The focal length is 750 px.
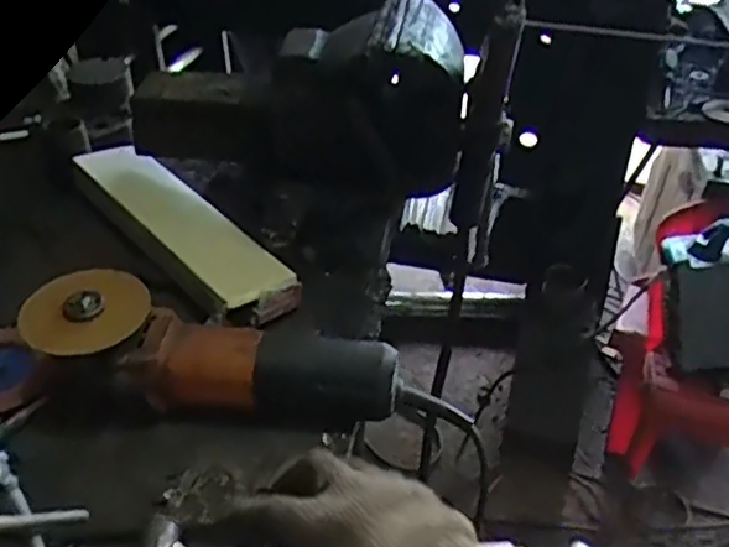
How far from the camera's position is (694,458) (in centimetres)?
156.5

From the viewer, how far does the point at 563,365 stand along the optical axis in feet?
5.71

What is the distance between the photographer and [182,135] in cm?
86.7

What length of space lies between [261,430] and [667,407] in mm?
1170

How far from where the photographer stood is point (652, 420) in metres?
1.57

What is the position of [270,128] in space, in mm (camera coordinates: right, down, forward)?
(-90, -139, 713)

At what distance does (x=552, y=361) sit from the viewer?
5.929 feet

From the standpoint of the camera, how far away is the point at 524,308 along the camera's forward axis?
180.9 cm

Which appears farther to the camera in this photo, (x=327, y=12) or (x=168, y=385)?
(x=327, y=12)

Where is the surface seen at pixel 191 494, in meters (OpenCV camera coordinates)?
(-0.126, 0.160, 0.544)

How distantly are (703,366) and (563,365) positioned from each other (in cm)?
31.7

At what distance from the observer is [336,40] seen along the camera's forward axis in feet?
2.22

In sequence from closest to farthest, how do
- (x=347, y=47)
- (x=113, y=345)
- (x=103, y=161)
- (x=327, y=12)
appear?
(x=113, y=345)
(x=347, y=47)
(x=103, y=161)
(x=327, y=12)

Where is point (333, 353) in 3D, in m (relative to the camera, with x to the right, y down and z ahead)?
(-0.024, 0.062, 0.577)

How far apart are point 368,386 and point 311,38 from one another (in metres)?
0.34

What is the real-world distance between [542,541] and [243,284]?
1.10 meters

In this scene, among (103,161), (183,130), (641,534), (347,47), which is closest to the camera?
(347,47)

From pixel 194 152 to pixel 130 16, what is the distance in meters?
0.75

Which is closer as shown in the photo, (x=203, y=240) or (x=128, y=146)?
(x=203, y=240)

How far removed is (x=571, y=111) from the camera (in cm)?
125.9

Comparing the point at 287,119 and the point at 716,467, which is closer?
the point at 287,119

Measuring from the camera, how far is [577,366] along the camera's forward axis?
1.75 meters

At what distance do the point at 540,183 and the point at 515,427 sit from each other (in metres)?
0.52
